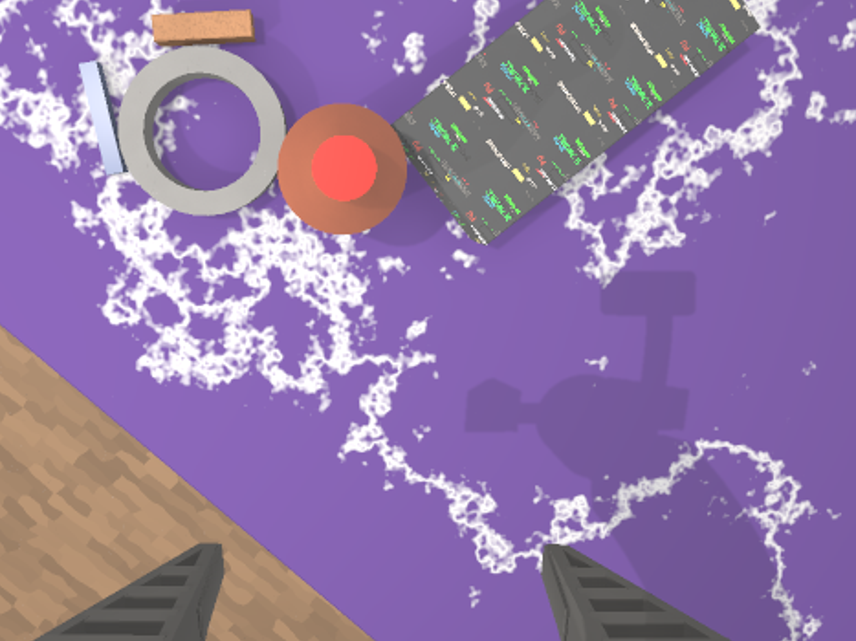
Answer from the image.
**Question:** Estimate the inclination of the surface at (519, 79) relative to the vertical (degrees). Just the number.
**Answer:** 90

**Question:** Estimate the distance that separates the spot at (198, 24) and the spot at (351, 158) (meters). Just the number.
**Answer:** 0.195

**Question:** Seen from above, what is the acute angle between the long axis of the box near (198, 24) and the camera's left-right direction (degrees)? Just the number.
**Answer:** 3

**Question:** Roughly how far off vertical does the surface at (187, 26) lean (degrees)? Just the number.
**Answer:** 90

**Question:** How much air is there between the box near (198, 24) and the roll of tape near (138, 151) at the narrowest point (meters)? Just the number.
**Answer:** 0.005

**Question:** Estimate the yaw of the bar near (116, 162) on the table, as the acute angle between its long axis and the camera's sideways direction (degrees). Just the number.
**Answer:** 80

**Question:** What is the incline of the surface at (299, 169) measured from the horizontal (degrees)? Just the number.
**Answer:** 56

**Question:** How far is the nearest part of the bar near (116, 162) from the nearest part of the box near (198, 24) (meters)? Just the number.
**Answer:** 0.042

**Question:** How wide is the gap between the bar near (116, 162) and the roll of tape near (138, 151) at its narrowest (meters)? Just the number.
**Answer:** 0.005

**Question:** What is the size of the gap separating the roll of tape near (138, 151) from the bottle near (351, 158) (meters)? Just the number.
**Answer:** 0.005

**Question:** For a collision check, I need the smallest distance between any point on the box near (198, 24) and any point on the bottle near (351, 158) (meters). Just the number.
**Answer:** 0.069

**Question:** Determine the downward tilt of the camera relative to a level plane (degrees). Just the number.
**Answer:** 76

